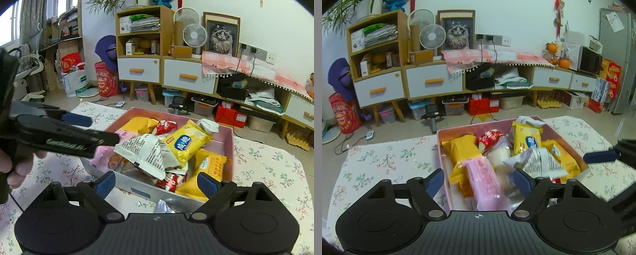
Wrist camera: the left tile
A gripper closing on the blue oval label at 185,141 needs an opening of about 0.8in.
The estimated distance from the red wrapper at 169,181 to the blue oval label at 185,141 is 2.9in.
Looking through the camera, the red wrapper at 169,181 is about 7.8in away.
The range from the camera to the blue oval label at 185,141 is 9.4in.
